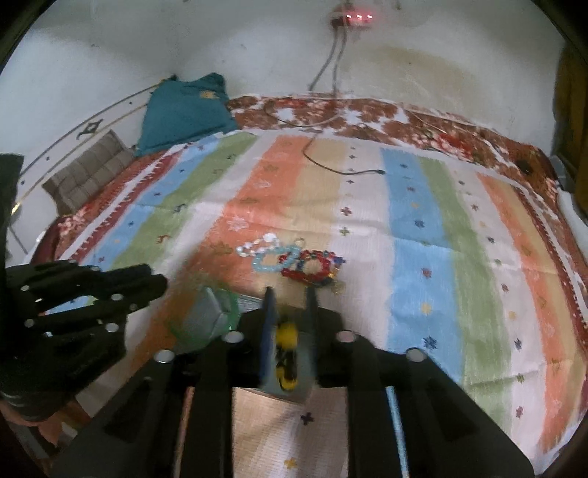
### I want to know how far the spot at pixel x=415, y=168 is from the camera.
approximately 52.5 cm

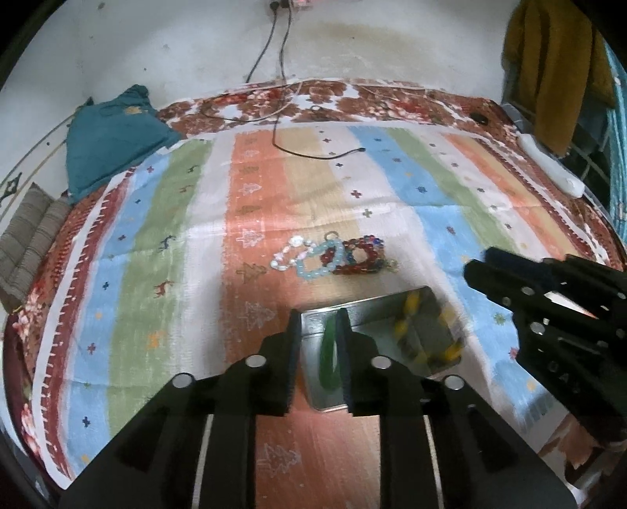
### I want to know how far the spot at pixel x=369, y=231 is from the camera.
approximately 36.6 cm

